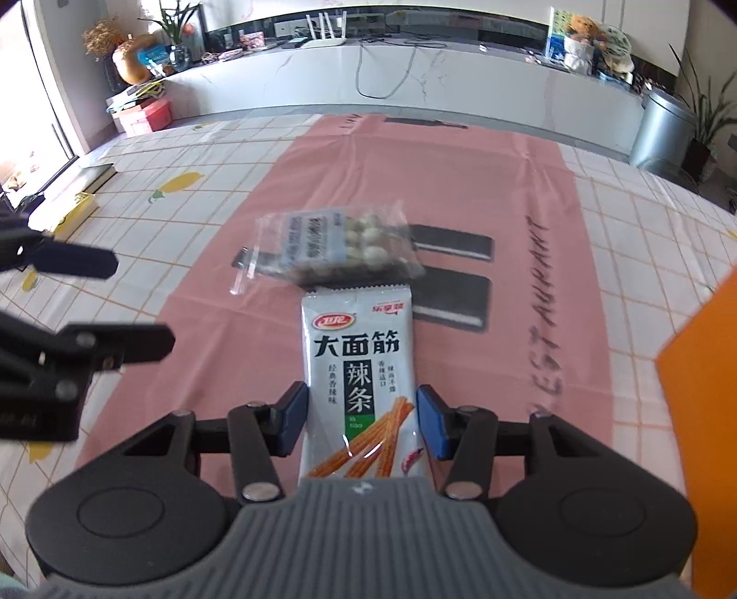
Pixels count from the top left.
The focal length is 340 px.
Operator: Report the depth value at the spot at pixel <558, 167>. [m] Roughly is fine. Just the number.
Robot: 0.29
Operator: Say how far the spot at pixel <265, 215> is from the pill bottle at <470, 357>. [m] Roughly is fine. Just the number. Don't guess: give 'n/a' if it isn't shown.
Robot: n/a
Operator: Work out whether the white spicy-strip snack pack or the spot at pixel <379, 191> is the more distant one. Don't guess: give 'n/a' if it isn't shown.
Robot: spot at pixel <379, 191>
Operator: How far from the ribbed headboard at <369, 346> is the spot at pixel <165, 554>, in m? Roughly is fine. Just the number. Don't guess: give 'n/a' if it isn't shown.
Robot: n/a
